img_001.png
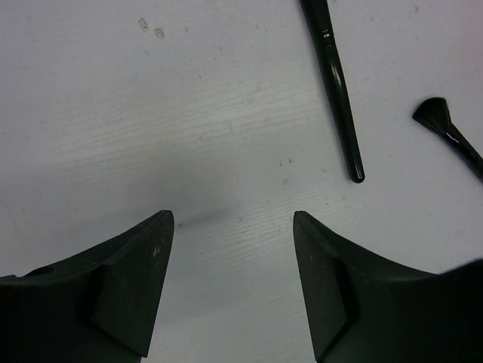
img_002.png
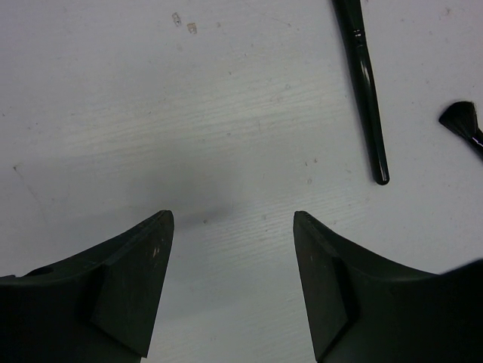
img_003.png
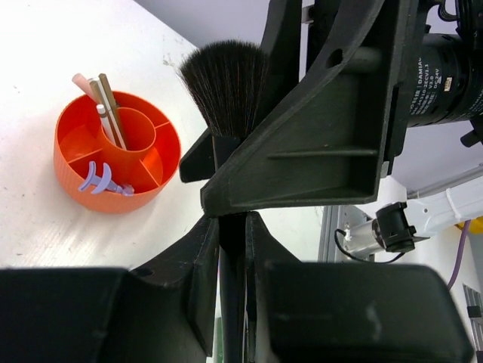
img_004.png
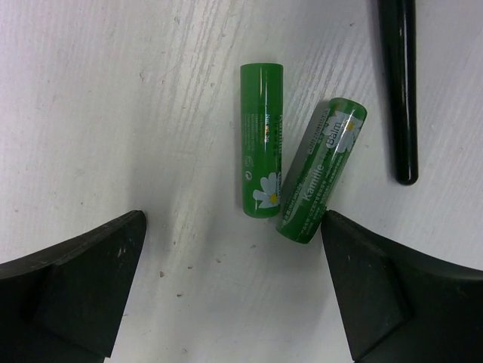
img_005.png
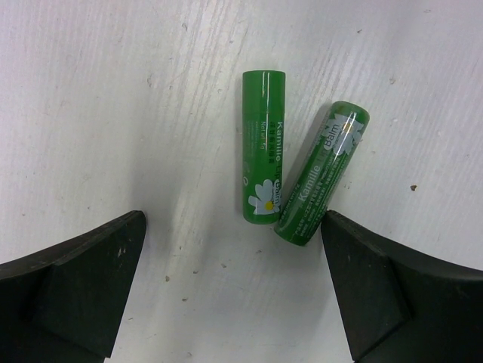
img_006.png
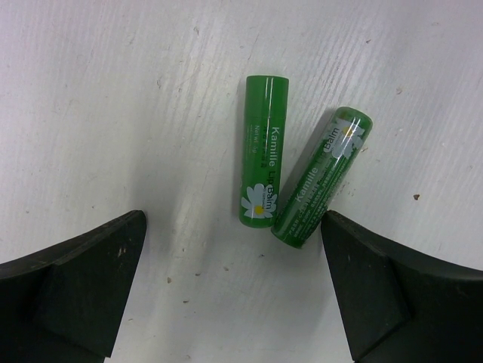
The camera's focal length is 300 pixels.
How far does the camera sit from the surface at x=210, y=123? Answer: 14.1 centimeters
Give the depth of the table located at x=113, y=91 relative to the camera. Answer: 13.7 centimeters
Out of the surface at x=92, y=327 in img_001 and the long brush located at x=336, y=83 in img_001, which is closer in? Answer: The surface at x=92, y=327 in img_001
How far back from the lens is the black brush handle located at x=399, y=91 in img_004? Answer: 13.5 centimeters
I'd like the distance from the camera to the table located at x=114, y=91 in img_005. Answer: 13.7 centimeters
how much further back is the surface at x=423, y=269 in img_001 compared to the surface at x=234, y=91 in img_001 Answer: 6.0 centimeters
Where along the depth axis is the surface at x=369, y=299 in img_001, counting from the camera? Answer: 6.1 centimeters
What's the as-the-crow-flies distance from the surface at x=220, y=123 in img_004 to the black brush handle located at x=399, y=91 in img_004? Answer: 8.4 centimeters
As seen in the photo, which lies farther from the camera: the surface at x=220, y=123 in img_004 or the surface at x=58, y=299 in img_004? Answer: The surface at x=220, y=123 in img_004
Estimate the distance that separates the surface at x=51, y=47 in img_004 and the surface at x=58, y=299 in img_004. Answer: 11.2 centimeters
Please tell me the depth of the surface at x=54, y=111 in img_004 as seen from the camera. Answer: 13.8 centimeters
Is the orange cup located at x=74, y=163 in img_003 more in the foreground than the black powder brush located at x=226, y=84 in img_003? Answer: No
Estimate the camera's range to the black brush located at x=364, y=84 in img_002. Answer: 21.7 centimeters
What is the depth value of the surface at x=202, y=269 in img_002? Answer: 21.5 centimeters
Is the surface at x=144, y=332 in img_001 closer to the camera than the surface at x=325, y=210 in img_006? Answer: Yes
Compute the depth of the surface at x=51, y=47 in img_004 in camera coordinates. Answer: 13.2 centimeters
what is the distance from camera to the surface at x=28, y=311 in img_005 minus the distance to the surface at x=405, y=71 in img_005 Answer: -6.7 centimeters
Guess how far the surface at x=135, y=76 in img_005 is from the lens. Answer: 13.5 centimeters
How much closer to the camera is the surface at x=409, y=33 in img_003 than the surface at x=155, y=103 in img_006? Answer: 2.3 centimeters
